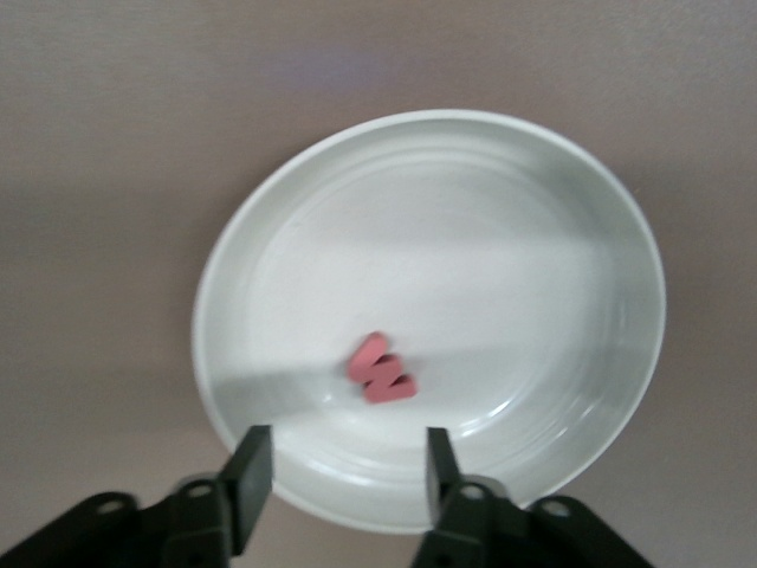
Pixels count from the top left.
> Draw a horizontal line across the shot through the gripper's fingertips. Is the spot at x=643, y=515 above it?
No
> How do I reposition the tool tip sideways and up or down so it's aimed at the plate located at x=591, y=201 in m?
Right 0.097m, up 0.091m
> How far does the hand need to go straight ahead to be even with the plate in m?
0.031m
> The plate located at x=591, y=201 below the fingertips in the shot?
No
